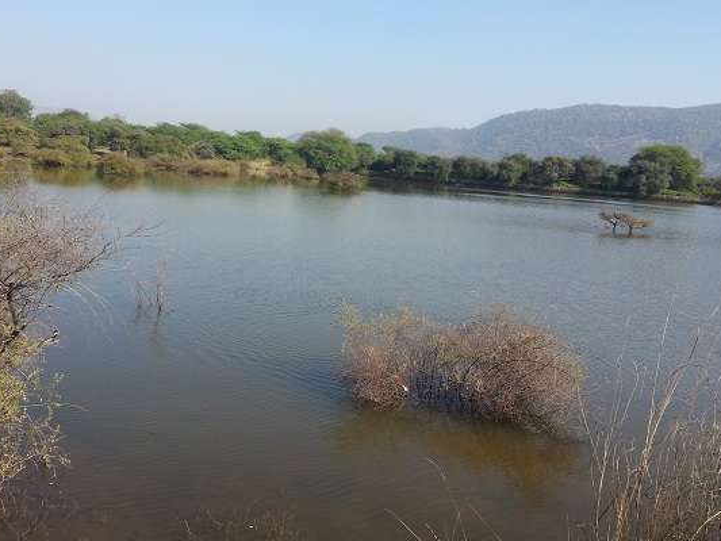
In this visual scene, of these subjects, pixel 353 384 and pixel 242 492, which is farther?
pixel 353 384

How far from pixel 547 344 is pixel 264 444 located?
273 inches

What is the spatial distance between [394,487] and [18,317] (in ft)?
25.1

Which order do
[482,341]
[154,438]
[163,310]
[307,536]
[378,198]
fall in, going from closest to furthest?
[307,536] < [154,438] < [482,341] < [163,310] < [378,198]

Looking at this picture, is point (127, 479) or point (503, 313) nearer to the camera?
point (127, 479)

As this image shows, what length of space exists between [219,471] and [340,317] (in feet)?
34.0

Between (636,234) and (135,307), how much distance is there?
43400 mm

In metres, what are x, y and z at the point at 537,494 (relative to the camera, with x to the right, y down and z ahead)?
(3.39, 4.30, 12.75)

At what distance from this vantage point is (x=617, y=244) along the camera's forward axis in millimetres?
47299

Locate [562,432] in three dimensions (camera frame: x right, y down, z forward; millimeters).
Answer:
(4604, 3702, 15231)

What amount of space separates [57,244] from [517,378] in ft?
33.7

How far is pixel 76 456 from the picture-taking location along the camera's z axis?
12.1 metres

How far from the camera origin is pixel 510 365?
15.4 metres

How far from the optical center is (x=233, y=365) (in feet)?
57.5

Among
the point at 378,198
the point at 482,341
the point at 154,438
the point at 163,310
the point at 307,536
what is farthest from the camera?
the point at 378,198

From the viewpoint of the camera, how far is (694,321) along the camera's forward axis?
25955mm

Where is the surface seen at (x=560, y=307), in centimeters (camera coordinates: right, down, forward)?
(797, 149, 2655)

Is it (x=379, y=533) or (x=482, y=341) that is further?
(x=482, y=341)

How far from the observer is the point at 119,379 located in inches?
629

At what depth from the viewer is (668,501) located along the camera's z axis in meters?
6.45

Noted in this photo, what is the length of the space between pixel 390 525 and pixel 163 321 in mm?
11835

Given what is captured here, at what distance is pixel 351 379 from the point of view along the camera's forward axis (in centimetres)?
1676

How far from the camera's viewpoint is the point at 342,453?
13.5 meters
